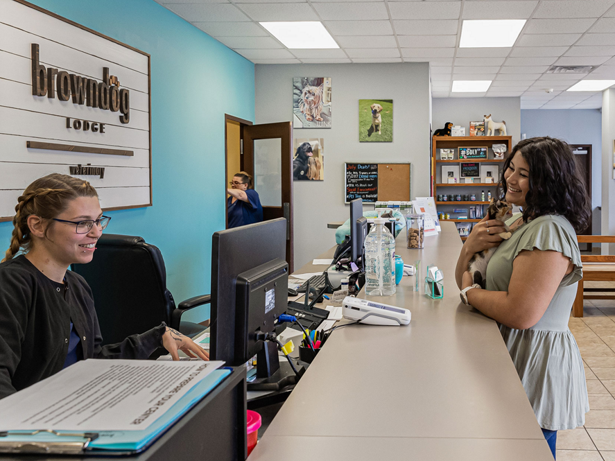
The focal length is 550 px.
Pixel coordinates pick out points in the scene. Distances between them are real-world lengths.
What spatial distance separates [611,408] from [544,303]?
93.8 inches

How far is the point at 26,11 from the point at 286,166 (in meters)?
3.89

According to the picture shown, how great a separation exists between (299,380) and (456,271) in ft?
3.63

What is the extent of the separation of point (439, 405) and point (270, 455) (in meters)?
0.42

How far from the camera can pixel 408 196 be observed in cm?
704

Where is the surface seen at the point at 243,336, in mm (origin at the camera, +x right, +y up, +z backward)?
(-164, -271, -1407)

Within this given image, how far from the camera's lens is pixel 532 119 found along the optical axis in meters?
11.8

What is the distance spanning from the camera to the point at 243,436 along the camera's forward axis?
35.3 inches

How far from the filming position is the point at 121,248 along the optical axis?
8.97 ft

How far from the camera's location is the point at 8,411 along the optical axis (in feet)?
2.18

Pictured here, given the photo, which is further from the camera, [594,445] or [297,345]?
[594,445]

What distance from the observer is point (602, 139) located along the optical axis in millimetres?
8920

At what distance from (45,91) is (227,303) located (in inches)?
94.8

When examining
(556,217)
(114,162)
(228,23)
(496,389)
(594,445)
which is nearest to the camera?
(496,389)

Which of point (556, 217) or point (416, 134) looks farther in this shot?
point (416, 134)

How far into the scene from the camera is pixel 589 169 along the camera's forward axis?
38.3ft

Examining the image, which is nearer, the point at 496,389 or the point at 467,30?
the point at 496,389

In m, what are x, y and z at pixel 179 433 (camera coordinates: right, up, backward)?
(-0.15, -0.24, -0.66)

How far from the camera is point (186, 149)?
511 cm

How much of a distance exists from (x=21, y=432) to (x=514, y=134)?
32.5ft

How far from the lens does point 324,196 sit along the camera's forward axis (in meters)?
7.12

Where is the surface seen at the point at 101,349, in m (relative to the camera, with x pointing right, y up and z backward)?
(-0.69, -0.40, -1.86)

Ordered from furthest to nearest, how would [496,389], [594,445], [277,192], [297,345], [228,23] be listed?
[277,192]
[228,23]
[594,445]
[297,345]
[496,389]
